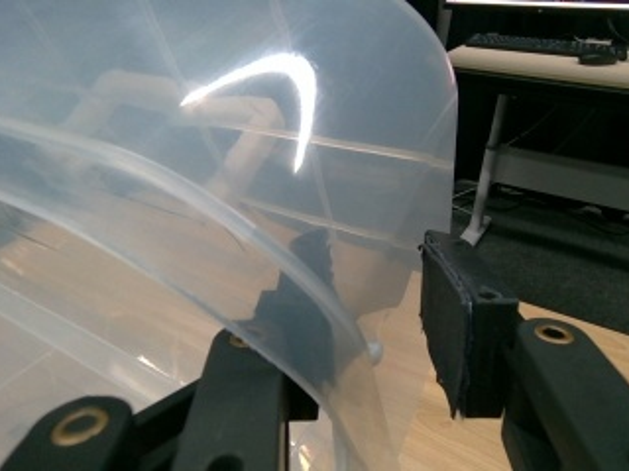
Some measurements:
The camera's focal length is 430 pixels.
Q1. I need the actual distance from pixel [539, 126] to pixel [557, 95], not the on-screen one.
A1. My estimate is 78.6 cm.

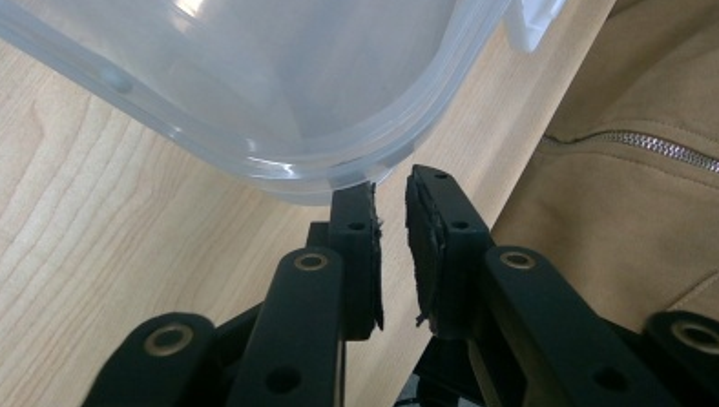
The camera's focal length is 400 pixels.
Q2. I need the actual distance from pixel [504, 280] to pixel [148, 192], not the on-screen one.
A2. My estimate is 20.6 cm.

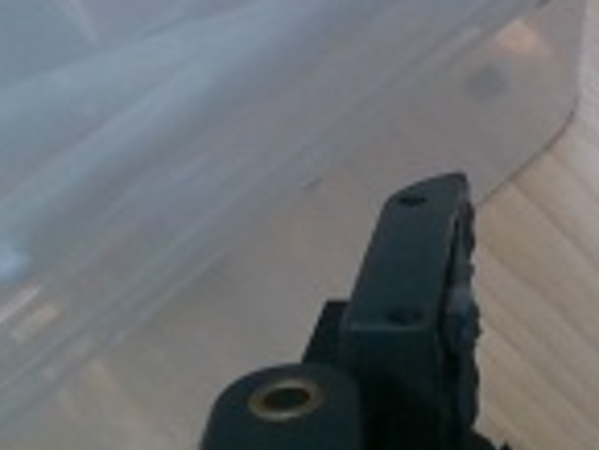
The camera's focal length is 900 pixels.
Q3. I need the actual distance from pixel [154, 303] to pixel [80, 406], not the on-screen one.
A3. My estimate is 5.3 cm.

